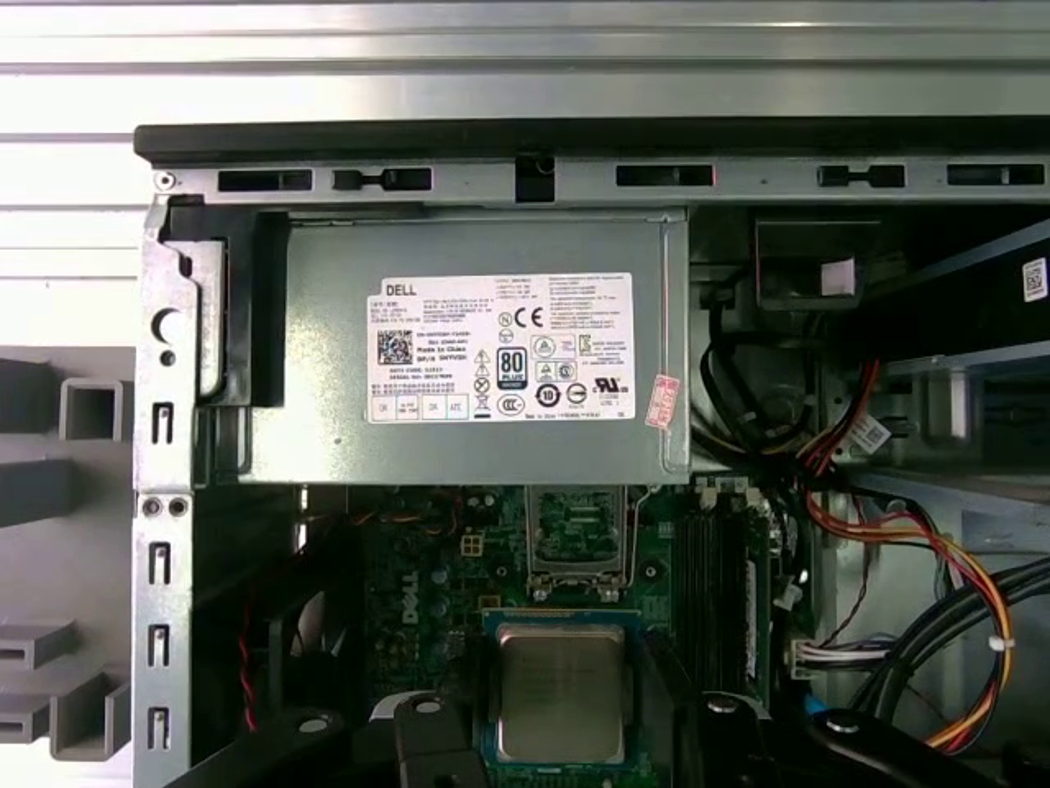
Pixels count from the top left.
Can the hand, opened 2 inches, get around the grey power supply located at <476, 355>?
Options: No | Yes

No

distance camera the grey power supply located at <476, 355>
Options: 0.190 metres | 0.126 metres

0.190 metres

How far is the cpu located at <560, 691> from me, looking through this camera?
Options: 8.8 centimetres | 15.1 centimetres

15.1 centimetres

